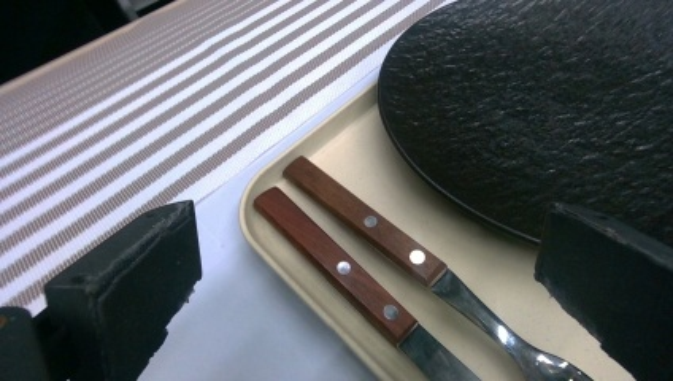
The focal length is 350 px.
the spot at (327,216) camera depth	7.0in
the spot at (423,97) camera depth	7.8in
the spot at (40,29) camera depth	40.7in
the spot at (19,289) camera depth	7.1in
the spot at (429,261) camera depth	5.7in
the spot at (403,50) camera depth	8.6in
